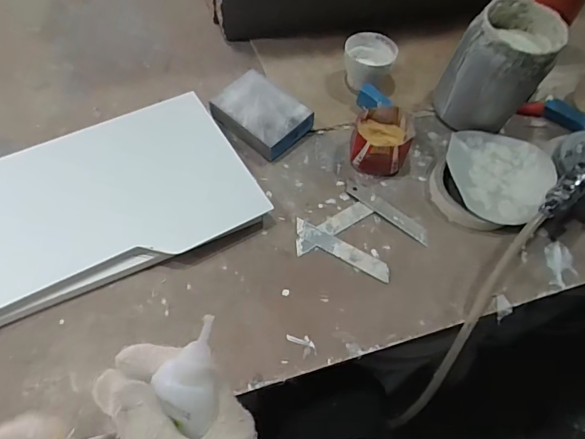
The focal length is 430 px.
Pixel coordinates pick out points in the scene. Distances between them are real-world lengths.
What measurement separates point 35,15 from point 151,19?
151 millimetres

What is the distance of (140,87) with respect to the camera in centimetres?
52.0

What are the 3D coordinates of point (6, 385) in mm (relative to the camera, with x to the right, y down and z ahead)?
(-223, 129, 336)

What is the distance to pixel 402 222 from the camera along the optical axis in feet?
1.455

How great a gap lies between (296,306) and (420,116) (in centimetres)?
29.0

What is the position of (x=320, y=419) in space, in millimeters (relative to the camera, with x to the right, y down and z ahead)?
(27, 195, 429)

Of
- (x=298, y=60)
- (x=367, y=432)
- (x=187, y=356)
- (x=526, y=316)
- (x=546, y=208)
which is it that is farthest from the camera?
(x=526, y=316)

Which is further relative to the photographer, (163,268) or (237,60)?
(237,60)

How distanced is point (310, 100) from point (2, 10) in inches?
17.03

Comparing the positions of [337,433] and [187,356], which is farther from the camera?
[337,433]

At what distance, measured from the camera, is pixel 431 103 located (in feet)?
1.736

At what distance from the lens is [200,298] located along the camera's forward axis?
1.264 ft

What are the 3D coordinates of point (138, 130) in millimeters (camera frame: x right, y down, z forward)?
(-161, -93, 447)

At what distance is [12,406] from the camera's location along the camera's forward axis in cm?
33.0

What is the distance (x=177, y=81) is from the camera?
20.94 inches

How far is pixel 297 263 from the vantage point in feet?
1.347

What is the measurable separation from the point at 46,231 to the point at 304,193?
258mm

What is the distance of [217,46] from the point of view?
56.6cm

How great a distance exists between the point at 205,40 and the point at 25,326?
404 mm

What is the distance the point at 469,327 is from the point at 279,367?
0.172 metres

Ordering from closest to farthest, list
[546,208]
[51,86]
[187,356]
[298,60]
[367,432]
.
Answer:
[187,356] < [546,208] < [367,432] < [51,86] < [298,60]

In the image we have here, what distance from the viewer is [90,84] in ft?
1.675

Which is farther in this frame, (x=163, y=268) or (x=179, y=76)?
(x=179, y=76)
